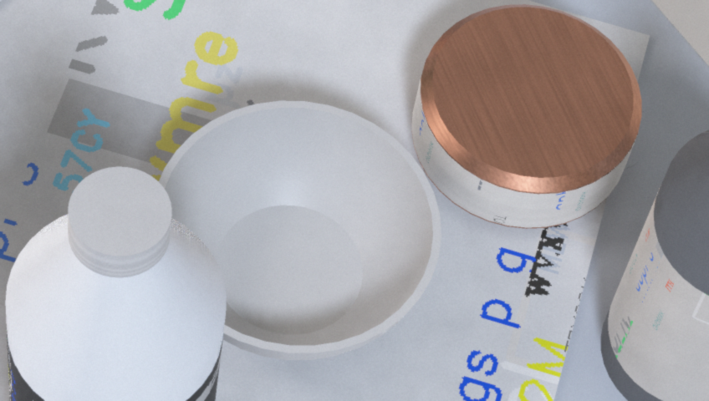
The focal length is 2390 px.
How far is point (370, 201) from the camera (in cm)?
89.6
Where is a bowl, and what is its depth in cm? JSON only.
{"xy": [307, 225], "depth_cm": 90.0}
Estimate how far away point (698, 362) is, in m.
0.838
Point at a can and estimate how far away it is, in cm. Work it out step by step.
Location: (525, 116)
Opposite edges: (418, 89), (633, 143)
Apparent span = sqrt((633 - 418)^2 + (143 - 89)^2) = 222 px
Actual span ≈ 8.3 cm
Depth = focal length * actual span / apparent span = 2390 * 8.3 / 222 = 89.4 cm
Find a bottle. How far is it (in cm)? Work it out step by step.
Location: (115, 301)
Opposite edges: (7, 283), (223, 283)
Apparent span = 223 - 7 = 216 px
Actual span ≈ 6.6 cm
Depth = focal length * actual span / apparent span = 2390 * 6.6 / 216 = 73.0 cm
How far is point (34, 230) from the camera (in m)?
0.892
